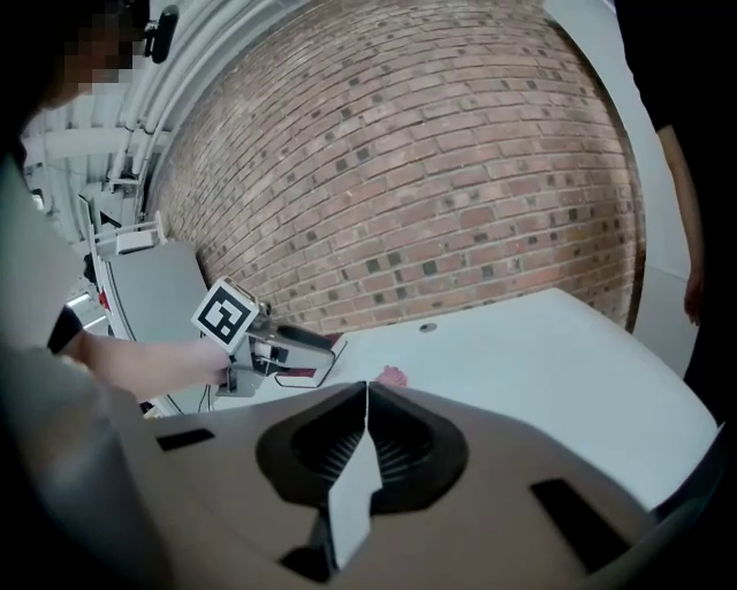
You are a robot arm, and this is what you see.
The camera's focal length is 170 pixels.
| the spot at (464, 340) depth value | 41.2 cm. |
| the spot at (392, 159) depth value | 44.5 cm. |
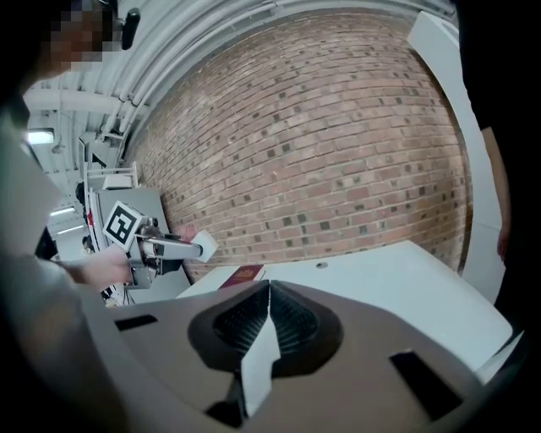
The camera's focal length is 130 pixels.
| the spot at (246, 143) depth value | 62.5 cm. |
| the spot at (321, 219) depth value | 58.8 cm. |
